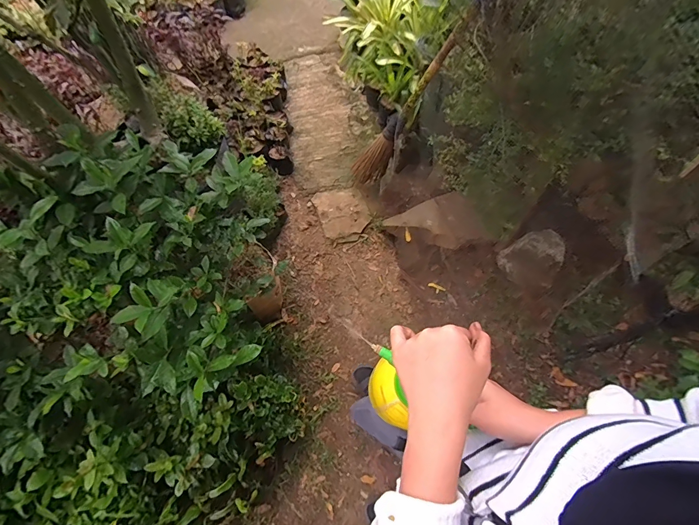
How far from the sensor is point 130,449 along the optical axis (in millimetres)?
1026

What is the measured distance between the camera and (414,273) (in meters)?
1.527

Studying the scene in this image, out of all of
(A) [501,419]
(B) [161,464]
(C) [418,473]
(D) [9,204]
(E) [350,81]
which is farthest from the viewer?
(E) [350,81]

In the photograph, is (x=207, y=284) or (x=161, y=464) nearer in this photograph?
(x=207, y=284)

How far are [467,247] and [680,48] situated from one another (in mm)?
816

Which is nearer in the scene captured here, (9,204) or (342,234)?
(9,204)

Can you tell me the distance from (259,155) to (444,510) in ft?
5.561

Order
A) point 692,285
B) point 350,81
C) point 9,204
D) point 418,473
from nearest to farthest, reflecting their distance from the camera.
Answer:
point 418,473 → point 9,204 → point 692,285 → point 350,81

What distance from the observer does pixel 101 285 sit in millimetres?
795

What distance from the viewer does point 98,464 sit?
0.910m

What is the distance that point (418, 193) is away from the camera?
173.4 centimetres

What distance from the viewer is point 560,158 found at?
0.951 m

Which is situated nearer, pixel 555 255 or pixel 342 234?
pixel 555 255

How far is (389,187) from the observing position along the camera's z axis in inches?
68.77

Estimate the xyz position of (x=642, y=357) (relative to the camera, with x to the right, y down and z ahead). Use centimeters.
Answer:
(106.4, 34.4, 131.3)

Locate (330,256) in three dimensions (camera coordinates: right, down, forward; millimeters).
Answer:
(-85, -26, 1655)

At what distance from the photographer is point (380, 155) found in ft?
5.207

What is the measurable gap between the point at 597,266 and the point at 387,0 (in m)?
1.573

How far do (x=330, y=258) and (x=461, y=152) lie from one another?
709 mm

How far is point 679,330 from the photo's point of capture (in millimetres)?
1295

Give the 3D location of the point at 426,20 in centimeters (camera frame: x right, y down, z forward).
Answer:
(35.8, -113.3, 168.9)

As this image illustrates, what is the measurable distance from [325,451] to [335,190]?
3.828 ft

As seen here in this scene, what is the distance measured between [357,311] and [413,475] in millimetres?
1248
